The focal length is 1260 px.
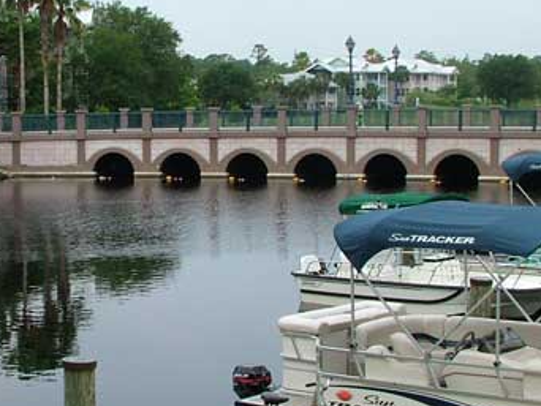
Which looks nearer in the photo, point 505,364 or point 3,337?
point 505,364

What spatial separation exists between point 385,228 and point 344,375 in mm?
2410

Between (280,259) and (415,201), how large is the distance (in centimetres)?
1424

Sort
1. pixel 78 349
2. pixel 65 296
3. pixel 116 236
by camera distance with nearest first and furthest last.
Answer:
pixel 78 349, pixel 65 296, pixel 116 236

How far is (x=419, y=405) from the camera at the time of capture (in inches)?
726

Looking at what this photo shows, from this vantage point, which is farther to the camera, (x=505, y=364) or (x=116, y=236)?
(x=116, y=236)

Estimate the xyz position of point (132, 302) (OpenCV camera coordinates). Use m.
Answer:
(-4.04, 2.92, 36.66)

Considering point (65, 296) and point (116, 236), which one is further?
point (116, 236)

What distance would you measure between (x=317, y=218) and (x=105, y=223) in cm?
1012

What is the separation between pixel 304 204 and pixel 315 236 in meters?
15.8

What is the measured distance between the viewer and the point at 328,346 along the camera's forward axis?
65.0ft

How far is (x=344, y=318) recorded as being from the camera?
20.8 m

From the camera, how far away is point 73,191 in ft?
253

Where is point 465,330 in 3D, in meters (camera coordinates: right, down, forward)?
(3.07, 2.02, 20.23)

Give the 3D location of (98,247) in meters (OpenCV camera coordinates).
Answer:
(-6.76, 1.75, 49.34)

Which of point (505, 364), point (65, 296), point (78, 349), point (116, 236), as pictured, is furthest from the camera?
point (116, 236)

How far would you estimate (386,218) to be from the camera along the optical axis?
19.2 m

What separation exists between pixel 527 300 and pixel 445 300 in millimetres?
1982

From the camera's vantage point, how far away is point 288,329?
2030 cm

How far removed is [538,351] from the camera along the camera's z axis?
64.1 ft

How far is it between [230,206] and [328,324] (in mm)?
47902

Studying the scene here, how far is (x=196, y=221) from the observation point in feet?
194

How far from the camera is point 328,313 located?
843 inches
